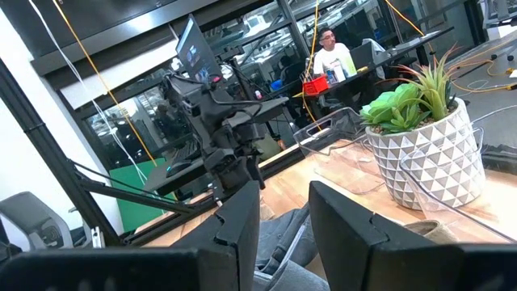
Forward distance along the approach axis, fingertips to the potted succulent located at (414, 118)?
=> 24.0cm
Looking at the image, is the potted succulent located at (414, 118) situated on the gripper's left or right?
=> right
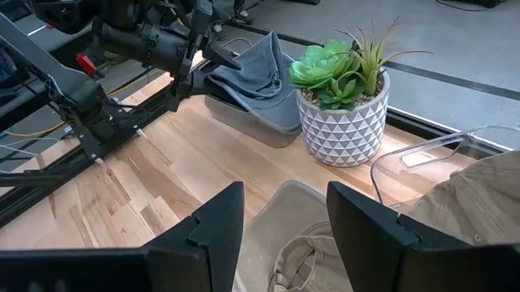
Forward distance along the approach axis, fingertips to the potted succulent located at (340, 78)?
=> 26.1cm
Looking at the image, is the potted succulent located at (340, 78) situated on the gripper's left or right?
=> right
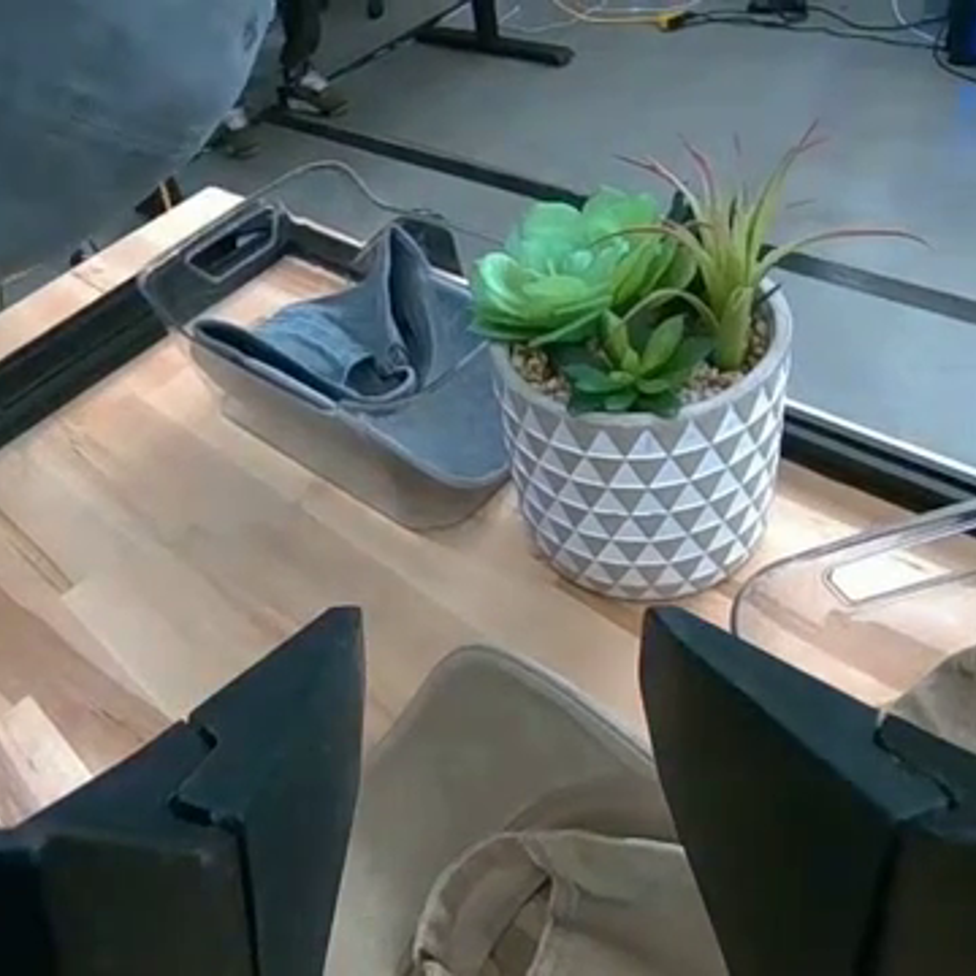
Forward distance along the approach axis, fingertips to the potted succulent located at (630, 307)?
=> 27.1cm
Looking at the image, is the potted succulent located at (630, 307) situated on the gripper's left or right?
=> right
